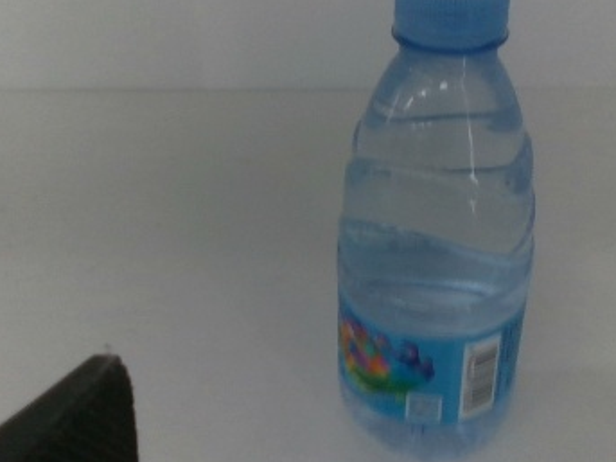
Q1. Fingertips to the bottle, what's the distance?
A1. 13.5 centimetres

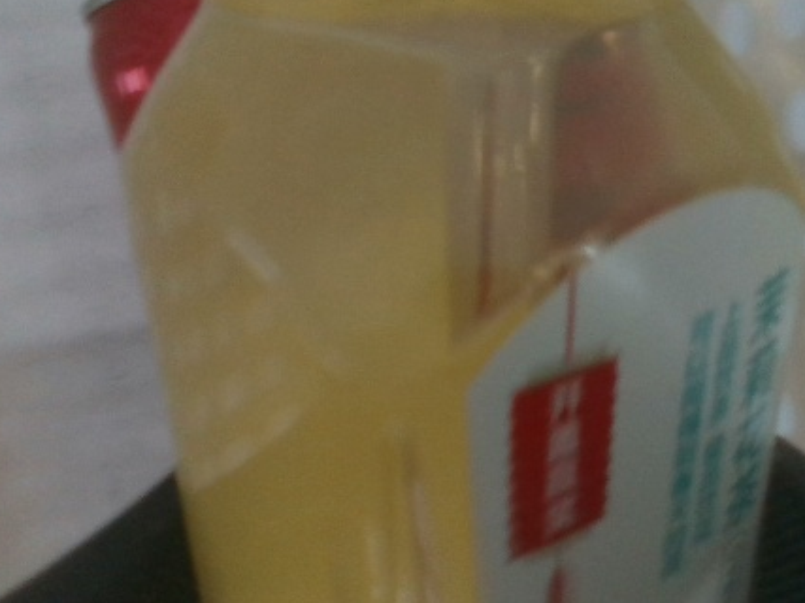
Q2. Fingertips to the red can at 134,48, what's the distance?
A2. 13.7 centimetres

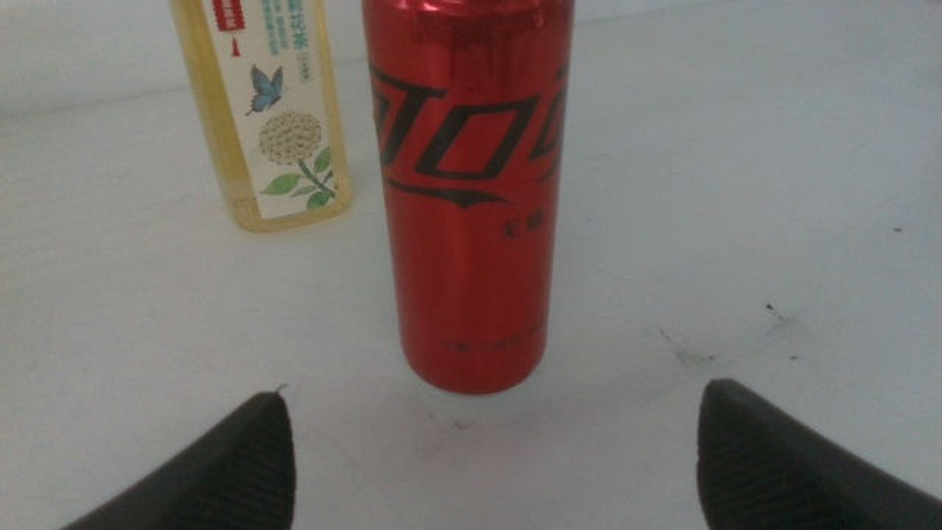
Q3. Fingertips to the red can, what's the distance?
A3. 8.4 centimetres

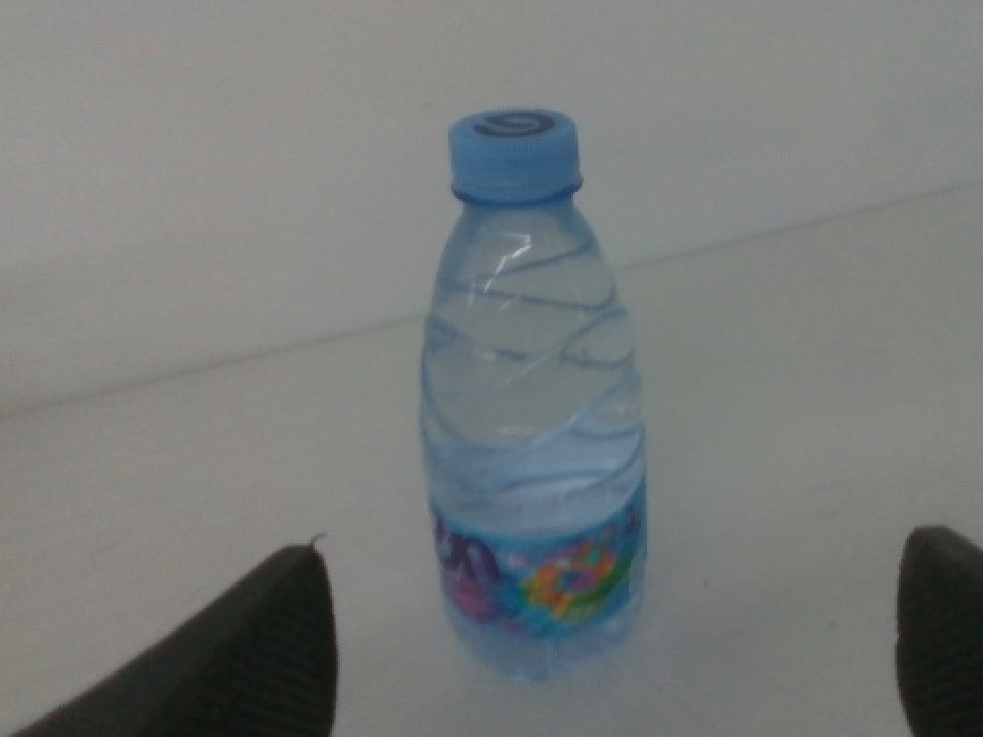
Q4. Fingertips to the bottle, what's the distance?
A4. 11.8 centimetres

